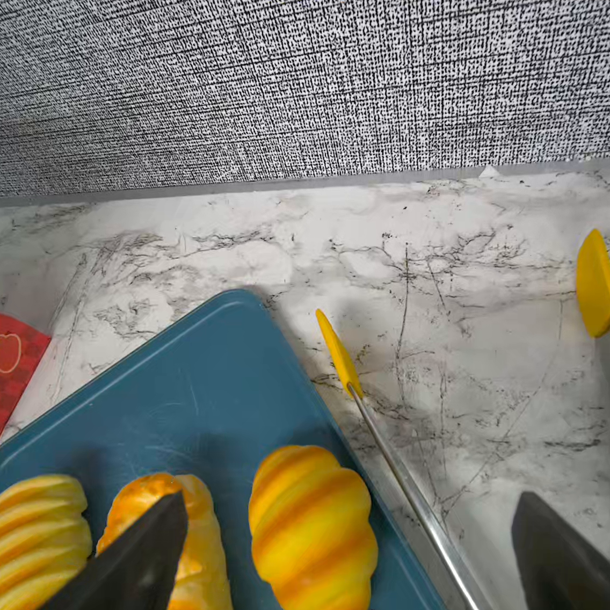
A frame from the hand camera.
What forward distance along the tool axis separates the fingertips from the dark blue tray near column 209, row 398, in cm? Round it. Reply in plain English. The dark blue tray near column 209, row 398 lies ahead of the gripper tips, along the gripper axis, by 16 cm.
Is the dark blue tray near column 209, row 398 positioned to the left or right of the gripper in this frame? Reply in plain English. The dark blue tray near column 209, row 398 is positioned to the gripper's left.
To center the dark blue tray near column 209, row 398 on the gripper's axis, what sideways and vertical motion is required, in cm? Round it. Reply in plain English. The in-plane displacement from the gripper axis to the dark blue tray near column 209, row 398 amounts to 11 cm left and 9 cm down.
